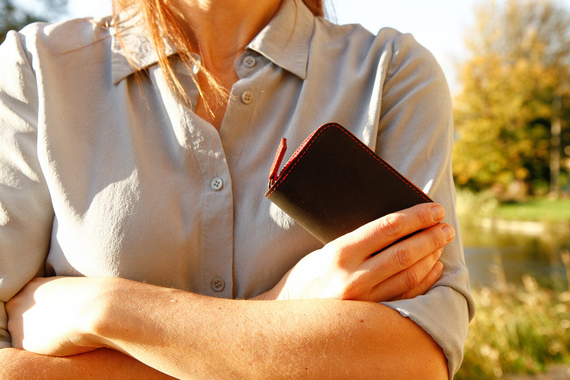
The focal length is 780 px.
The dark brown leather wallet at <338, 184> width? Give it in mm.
Looks like 79 millimeters.
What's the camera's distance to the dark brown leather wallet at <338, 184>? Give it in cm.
Approximately 54 centimeters.
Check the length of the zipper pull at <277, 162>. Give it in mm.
Estimated 36 millimeters.
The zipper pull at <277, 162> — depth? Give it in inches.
Roughly 21 inches.
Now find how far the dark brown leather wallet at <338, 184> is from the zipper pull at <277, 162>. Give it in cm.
approx 5 centimeters
